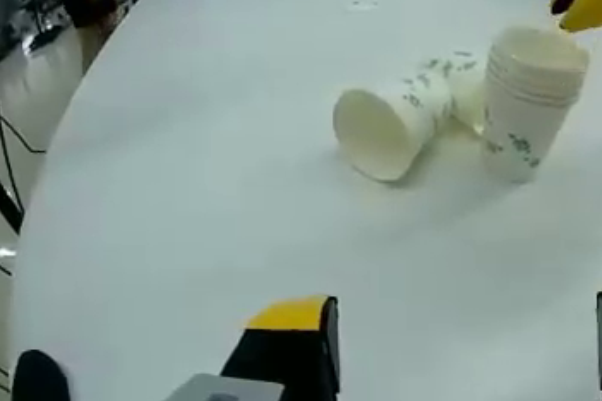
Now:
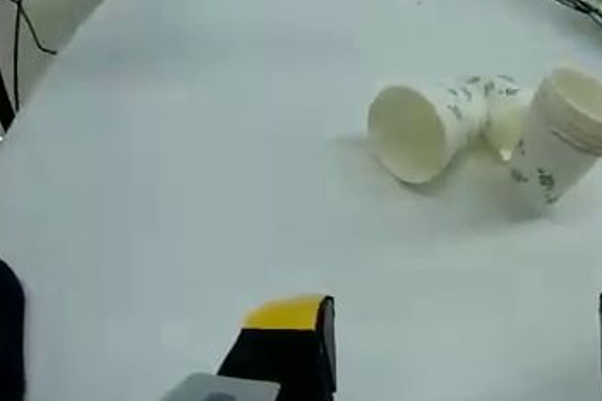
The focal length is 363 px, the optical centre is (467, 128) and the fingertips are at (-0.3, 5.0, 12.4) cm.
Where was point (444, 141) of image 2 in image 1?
[406, 133]
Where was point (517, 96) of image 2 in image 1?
[475, 69]
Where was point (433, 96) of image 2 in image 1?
[386, 91]
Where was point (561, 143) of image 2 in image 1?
[525, 103]
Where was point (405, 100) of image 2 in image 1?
[361, 102]
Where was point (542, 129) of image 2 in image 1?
[503, 94]
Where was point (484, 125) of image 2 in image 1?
[450, 106]
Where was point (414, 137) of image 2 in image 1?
[379, 136]
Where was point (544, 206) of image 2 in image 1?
[527, 171]
